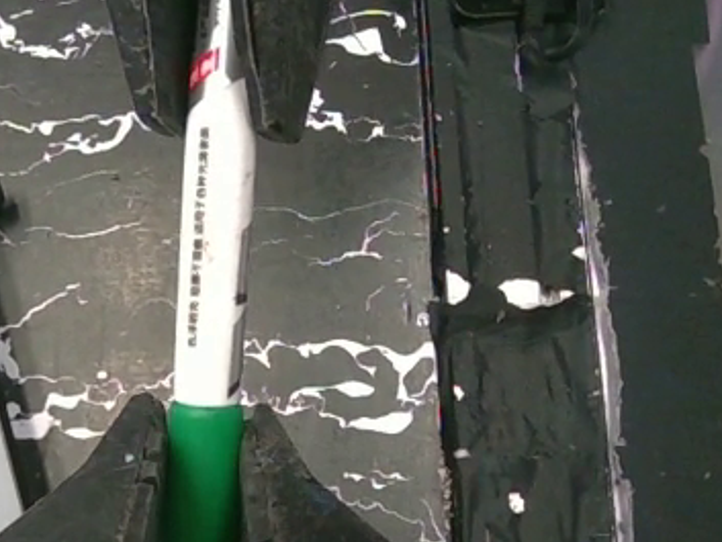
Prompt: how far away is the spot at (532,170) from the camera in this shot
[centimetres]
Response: 41.4 cm

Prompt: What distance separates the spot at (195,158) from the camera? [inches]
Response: 4.8 in

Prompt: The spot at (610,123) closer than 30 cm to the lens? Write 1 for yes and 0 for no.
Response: 0

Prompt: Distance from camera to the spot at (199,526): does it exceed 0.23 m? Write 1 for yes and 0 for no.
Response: 0

